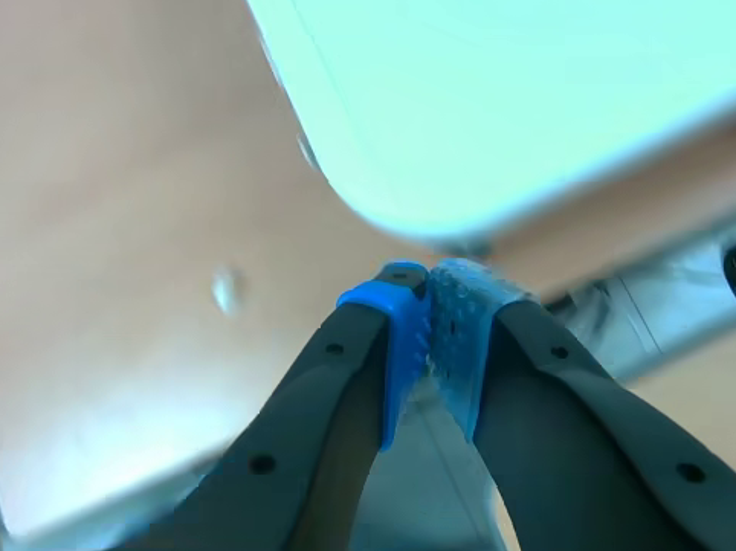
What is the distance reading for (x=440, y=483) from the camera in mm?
1117

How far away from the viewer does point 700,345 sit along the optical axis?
1.344ft

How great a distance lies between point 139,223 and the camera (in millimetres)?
559

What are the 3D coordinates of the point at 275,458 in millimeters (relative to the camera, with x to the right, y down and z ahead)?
(-11, 22, 71)

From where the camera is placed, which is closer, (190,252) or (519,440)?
(519,440)

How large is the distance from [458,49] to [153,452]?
44.0cm

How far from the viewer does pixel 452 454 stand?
1.12 metres

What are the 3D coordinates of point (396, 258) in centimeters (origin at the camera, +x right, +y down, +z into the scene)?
(2.3, -1.4, 48.6)

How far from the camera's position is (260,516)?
0.06 meters

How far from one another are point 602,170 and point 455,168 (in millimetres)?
59

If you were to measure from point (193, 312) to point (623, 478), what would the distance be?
0.50m

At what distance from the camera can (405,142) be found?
25.9 cm

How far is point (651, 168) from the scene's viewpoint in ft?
1.46

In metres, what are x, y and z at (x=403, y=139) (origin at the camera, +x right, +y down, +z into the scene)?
(0.016, -0.059, 0.260)

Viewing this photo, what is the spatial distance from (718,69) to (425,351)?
182mm

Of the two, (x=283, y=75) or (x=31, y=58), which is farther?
(x=31, y=58)

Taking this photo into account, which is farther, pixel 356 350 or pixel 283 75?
pixel 283 75

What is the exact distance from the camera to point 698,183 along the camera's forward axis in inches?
17.04

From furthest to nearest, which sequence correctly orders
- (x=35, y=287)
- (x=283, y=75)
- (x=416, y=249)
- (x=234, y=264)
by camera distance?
(x=35, y=287) → (x=234, y=264) → (x=416, y=249) → (x=283, y=75)

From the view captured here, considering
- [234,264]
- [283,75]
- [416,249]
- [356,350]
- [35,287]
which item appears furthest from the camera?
[35,287]

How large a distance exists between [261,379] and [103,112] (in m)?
0.31

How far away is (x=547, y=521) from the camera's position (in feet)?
0.28

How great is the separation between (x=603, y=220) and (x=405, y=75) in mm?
249
